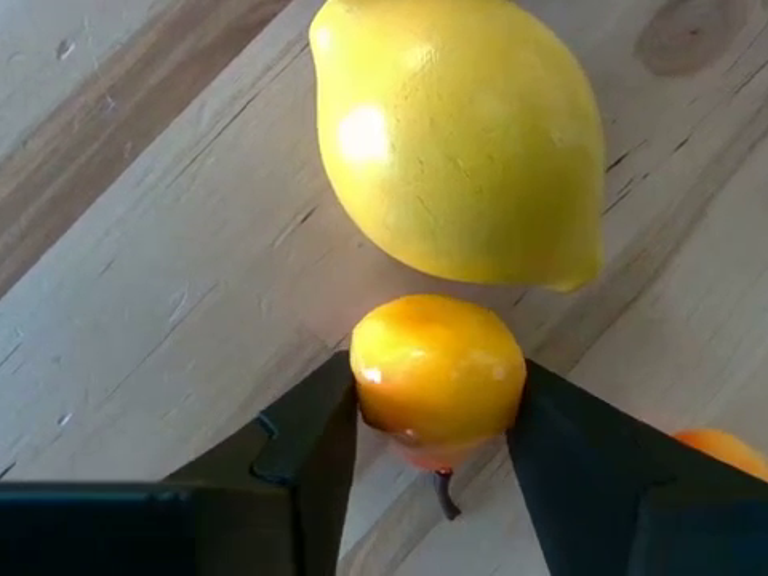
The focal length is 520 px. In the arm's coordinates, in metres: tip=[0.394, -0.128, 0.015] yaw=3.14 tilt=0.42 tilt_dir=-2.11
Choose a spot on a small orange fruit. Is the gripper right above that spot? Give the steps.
Small orange fruit: pixel (437, 372)
Where the gripper would land: (425, 382)
Gap right in the image: about -0.006 m (as if seen from straight overhead; perspective puts the point's pixel right of the landing spot)
Gap up in the image: about 0.006 m
Image right, in the arm's axes = (cos(yaw), sin(yaw)) = (cos(3.14), sin(3.14)) = (-1.000, 0.002)
Image up, in the arm's axes = (-sin(yaw), cos(yaw)) = (-0.002, -1.000)
Move = gap right * image right + gap up * image up = -0.006 * (-1.000, 0.002) + 0.006 * (-0.002, -1.000) = (0.006, -0.006) m
Goal = tip + move = (0.394, -0.128) + (0.006, -0.006) = (0.400, -0.134) m
Length of the move = sqrt(0.006^2 + (-0.006)^2) = 0.008 m
Lined up (within 0.02 m)? 0.008 < 0.02, so yes
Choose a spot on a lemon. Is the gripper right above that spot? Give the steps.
Lemon: pixel (458, 136)
Where the gripper would land: (425, 382)
Gap right in the image: about -0.006 m (as if seen from straight overhead; perspective puts the point's pixel right of the landing spot)
Gap up in the image: about 0.042 m
Image right, in the arm's axes = (cos(yaw), sin(yaw)) = (cos(3.14), sin(3.14)) = (-1.000, 0.002)
Image up, in the arm's axes = (-sin(yaw), cos(yaw)) = (-0.002, -1.000)
Move = gap right * image right + gap up * image up = -0.006 * (-1.000, 0.002) + 0.042 * (-0.002, -1.000) = (0.006, -0.042) m
Goal = tip + move = (0.394, -0.128) + (0.006, -0.042) = (0.400, -0.170) m
Length of the move = sqrt(0.006^2 + (-0.042)^2) = 0.042 m
Lined up (within 0.02 m)? 0.042 >= 0.02, so no
